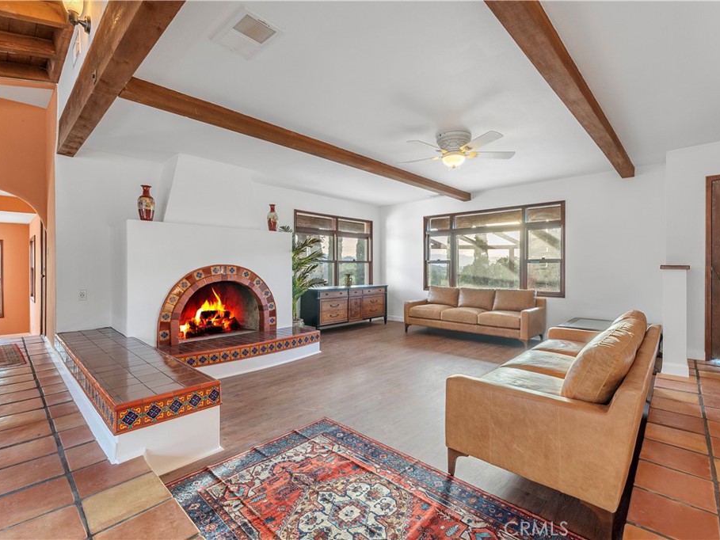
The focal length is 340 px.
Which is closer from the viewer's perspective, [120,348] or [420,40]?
[420,40]

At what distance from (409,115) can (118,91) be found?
2216 mm

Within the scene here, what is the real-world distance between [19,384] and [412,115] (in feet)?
13.9

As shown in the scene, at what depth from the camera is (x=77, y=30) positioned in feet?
9.47

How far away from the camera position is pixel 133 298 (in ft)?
12.3

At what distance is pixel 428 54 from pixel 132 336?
153 inches

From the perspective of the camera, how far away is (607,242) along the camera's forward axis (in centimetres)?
497

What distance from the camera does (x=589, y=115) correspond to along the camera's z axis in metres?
2.72

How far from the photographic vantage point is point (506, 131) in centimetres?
344

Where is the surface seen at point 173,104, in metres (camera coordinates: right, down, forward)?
(-1.48, -1.32, 2.80)

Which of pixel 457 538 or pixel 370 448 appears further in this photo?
pixel 370 448

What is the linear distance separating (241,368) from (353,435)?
6.59ft

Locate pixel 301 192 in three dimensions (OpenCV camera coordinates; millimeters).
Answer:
(-1070, -1447, 6396)

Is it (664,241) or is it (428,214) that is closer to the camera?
(664,241)

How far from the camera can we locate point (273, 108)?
3.06 m

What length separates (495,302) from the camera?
5727mm

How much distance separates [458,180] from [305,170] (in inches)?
97.6

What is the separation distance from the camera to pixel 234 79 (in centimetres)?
259

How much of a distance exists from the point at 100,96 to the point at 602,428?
3.60m

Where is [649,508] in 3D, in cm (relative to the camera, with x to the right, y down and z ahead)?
(127, 105, 144)

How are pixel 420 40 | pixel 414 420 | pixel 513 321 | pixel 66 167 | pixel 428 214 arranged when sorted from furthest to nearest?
pixel 428 214, pixel 513 321, pixel 66 167, pixel 414 420, pixel 420 40

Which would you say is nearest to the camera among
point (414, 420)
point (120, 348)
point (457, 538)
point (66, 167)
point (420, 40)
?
point (457, 538)

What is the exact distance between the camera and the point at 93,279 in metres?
4.19
